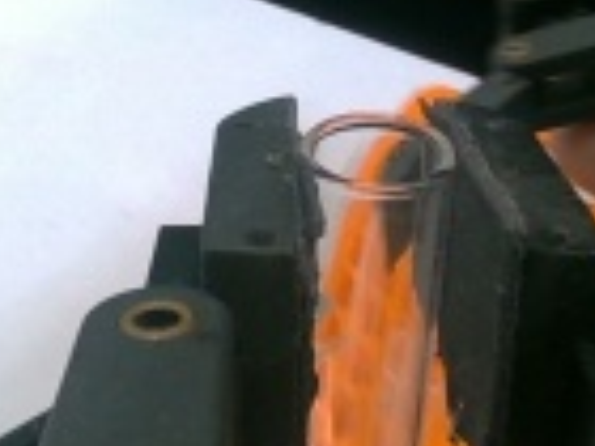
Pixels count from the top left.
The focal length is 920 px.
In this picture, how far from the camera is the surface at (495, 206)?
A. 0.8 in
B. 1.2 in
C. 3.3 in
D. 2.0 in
C
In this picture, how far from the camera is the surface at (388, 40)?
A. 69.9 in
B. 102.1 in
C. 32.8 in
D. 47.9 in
D
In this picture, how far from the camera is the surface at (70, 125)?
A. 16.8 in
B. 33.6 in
A
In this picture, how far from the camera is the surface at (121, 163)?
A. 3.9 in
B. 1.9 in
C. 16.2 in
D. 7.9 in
C
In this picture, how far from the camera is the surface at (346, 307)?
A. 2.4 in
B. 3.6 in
B
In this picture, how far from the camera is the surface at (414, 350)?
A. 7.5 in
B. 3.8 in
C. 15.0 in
B
